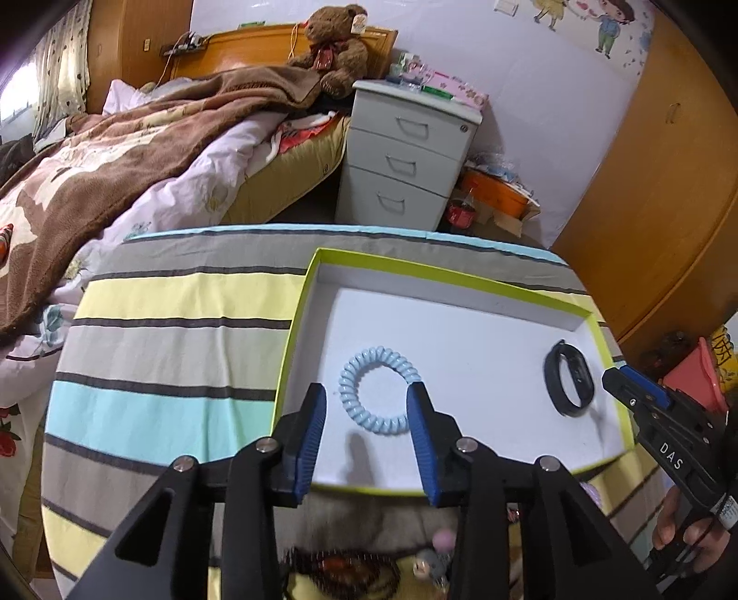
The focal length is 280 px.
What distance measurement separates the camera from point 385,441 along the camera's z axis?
5.98 inches

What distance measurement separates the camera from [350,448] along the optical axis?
0.481 feet

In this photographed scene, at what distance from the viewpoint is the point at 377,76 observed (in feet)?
2.73

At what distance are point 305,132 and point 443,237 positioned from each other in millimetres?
675

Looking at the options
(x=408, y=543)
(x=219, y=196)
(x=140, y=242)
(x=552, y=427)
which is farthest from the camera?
(x=219, y=196)

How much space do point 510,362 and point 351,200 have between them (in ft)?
3.03

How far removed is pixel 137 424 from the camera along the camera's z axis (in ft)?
0.41

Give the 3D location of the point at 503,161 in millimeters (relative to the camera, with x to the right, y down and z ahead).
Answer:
(592, -666, 972)

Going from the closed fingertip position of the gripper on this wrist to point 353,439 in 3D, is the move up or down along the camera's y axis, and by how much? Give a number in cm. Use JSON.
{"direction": "down", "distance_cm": 3.4}

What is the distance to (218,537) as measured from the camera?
10.1 centimetres

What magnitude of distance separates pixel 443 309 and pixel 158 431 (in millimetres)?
223

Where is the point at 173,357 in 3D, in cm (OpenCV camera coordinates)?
(-12.7, 2.7, 15.6)

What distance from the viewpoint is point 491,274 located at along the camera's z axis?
27.1 centimetres

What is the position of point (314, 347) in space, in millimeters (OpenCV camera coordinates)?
(-33, 19, 181)

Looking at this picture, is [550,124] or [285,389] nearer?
[285,389]

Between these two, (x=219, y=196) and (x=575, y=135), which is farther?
(x=575, y=135)

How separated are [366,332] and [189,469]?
148mm

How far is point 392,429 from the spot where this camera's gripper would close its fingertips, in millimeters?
42

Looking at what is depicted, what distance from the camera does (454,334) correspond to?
0.691ft

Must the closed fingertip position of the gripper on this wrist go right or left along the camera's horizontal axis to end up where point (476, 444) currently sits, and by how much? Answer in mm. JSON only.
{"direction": "right", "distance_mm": 35}

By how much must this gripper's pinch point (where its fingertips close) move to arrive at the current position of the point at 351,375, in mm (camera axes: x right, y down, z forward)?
(-8, 0, 37)

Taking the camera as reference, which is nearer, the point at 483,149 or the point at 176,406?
the point at 176,406

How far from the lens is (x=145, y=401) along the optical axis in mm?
133

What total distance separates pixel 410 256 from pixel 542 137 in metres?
1.22

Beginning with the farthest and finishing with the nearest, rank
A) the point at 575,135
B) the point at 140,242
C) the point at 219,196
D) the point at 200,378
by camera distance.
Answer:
the point at 575,135 > the point at 219,196 > the point at 140,242 > the point at 200,378

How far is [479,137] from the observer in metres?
1.00

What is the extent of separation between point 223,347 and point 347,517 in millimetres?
128
